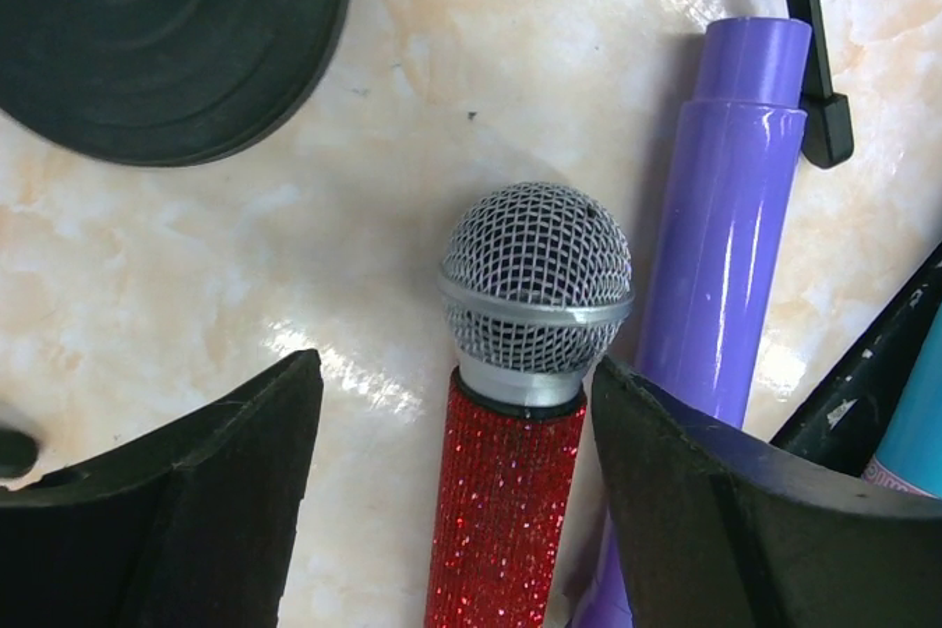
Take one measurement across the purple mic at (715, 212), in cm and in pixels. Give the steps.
Physical size ≈ 2.9 cm
Edge pixels: (666, 203), (781, 226)
Size in the image = √((781 − 666)² + (226 − 203)²) = 117 px
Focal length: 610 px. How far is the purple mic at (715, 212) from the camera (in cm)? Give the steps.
Depth = focal length × physical size / size in the image = 610 × 2.9 / 117 = 15.1 cm
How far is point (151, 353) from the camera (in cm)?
19.0
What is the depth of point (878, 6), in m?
0.17
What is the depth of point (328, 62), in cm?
16.3
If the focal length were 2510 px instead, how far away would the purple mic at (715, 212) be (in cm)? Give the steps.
Depth = focal length × physical size / size in the image = 2510 × 2.9 / 117 = 62.2 cm
